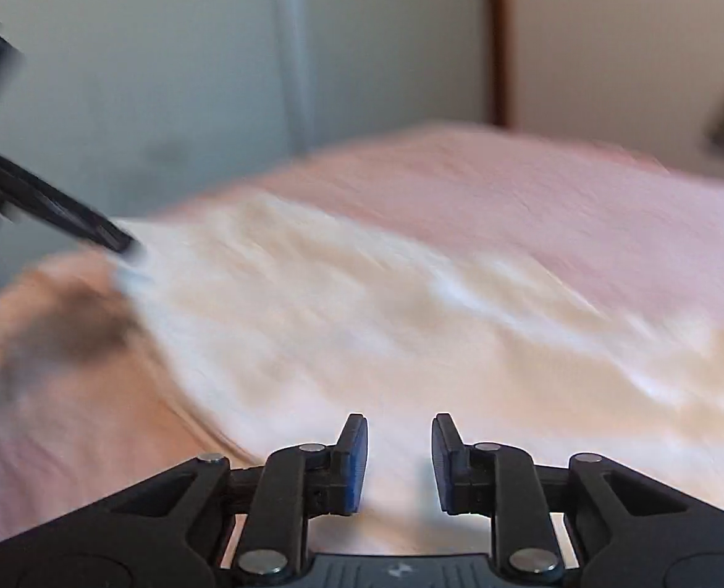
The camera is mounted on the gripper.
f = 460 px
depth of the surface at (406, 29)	1217 millimeters
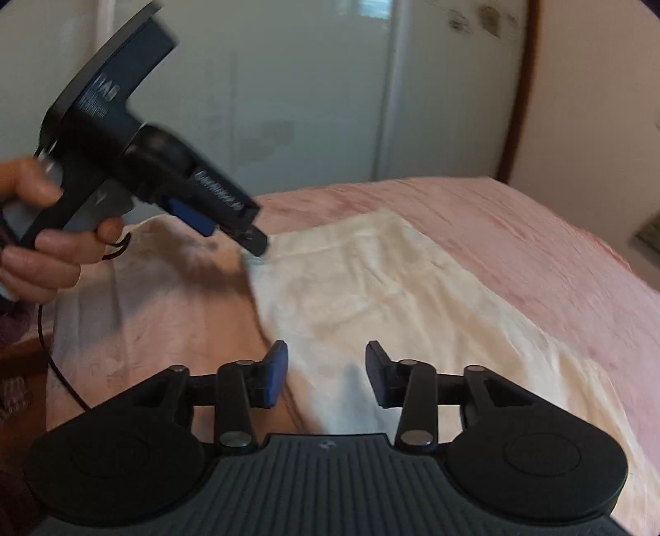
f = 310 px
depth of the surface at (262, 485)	45 millimeters
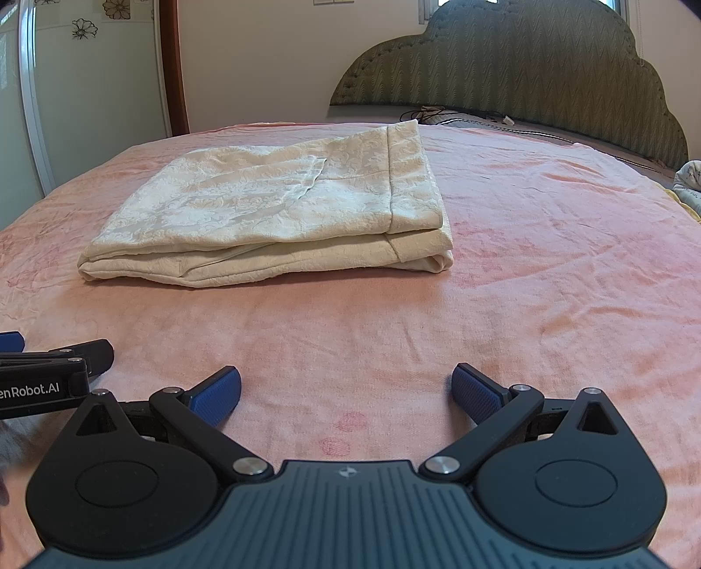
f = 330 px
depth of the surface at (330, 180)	280 millimeters
